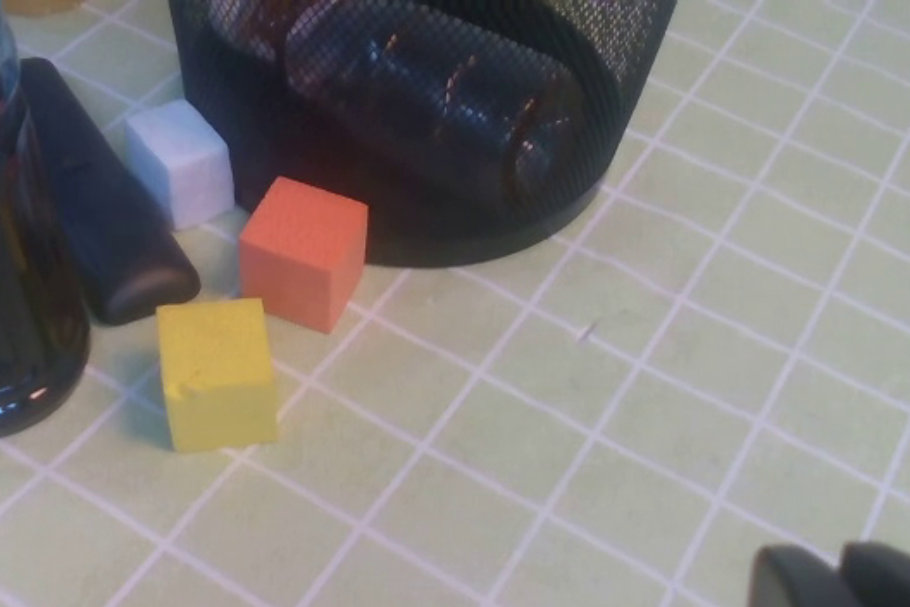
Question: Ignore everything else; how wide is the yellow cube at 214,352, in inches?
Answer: 1.4 inches

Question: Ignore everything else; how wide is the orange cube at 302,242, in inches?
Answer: 1.9 inches

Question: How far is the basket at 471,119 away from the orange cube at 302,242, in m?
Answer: 0.079 metres

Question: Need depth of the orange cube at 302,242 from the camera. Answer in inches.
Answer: 14.8 inches

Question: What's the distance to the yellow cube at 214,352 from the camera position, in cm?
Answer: 34.1 centimetres

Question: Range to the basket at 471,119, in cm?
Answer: 39.0 centimetres

